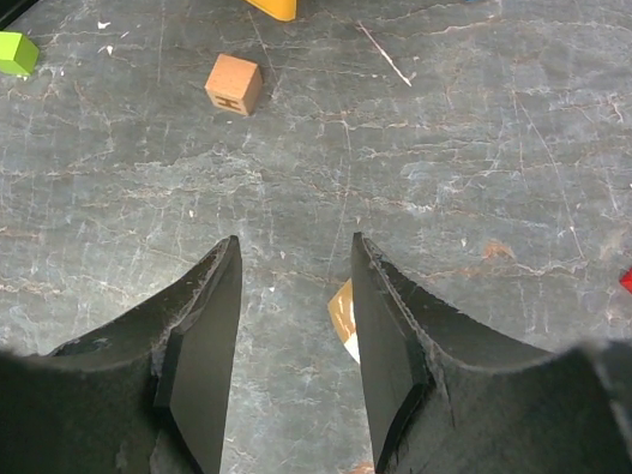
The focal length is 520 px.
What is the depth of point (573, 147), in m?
0.364
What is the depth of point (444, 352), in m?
0.069
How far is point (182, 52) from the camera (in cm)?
41.3
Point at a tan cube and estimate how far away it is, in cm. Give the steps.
Location: (234, 81)
Edges: (209, 77), (260, 92)
Size in the image = sqrt((260 - 209)^2 + (92 - 77)^2) = 53 px
Physical size: about 3.8 cm
Distance from the camera = focal length * physical size / size in the image = 520 * 3.8 / 53 = 37.3 cm
